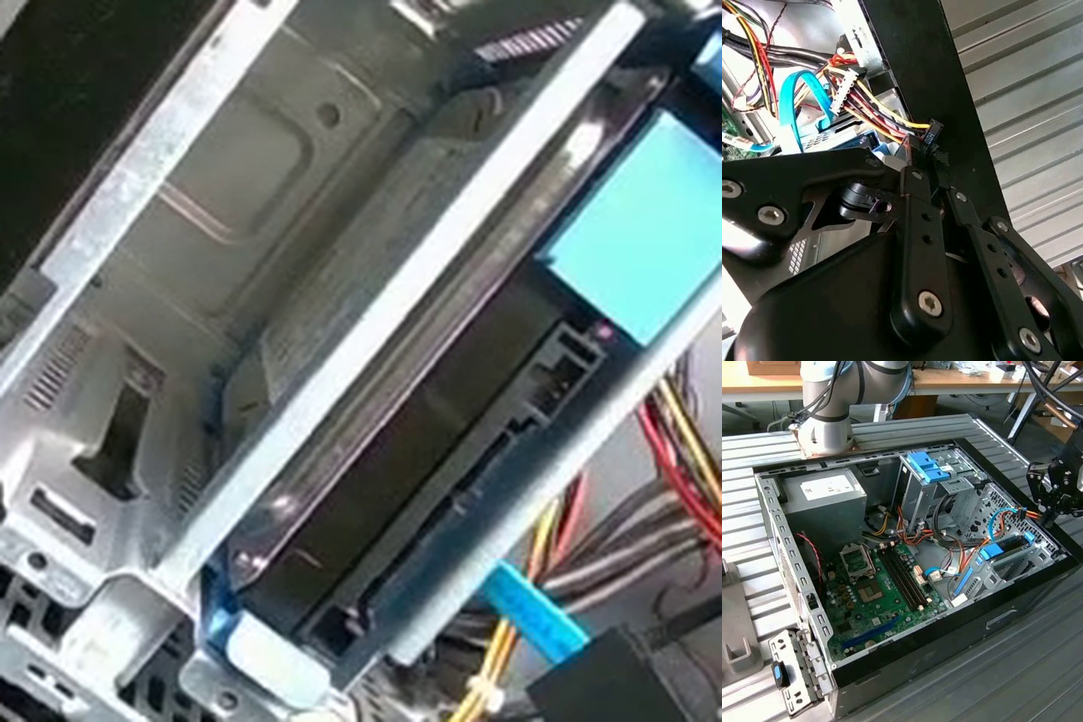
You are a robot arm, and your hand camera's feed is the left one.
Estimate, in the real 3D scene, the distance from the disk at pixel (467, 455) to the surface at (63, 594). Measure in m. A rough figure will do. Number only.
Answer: 0.07
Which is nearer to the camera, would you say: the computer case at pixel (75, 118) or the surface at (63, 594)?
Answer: computer case at pixel (75, 118)
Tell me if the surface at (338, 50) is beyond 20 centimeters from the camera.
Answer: Yes
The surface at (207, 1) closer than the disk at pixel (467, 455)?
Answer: Yes
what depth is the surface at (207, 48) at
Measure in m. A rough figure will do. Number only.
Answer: 0.16
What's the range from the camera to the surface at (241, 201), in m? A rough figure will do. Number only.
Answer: 0.34
